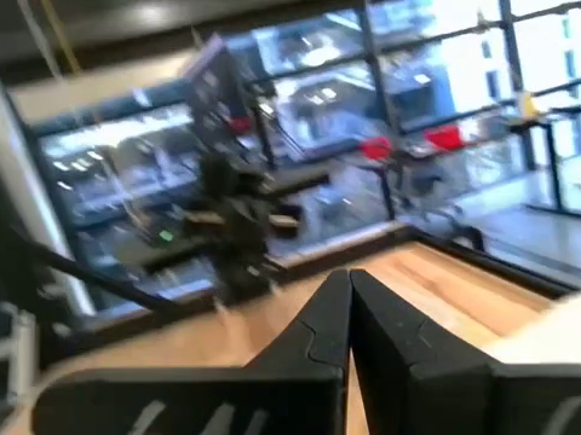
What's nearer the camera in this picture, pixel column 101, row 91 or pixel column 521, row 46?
Pixel column 101, row 91 is closer.
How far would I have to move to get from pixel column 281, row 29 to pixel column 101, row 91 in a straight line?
~150 centimeters
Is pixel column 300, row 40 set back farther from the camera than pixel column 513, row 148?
nope
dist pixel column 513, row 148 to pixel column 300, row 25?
approx 242 centimeters
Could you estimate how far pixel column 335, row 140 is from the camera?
The depth is 351 centimeters.
